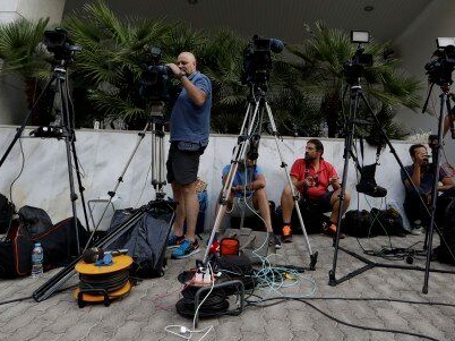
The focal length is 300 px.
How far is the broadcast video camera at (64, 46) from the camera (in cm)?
236.5
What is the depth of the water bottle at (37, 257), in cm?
227.5
